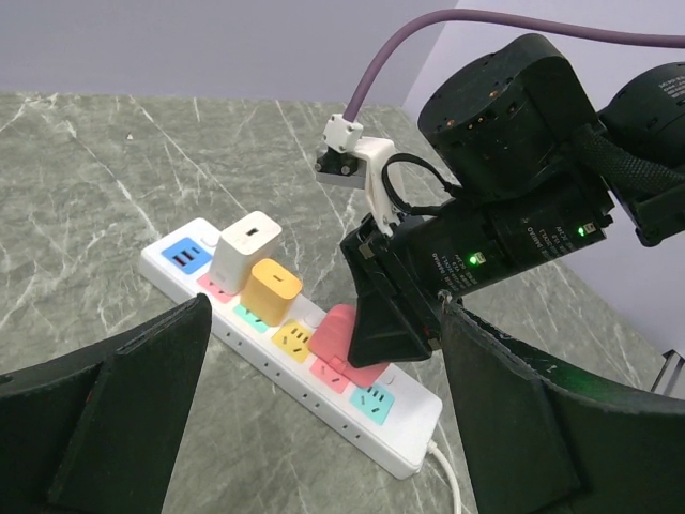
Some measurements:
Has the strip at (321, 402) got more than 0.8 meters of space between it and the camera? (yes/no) no
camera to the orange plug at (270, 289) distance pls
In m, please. 0.34
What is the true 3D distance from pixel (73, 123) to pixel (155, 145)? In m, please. 0.09
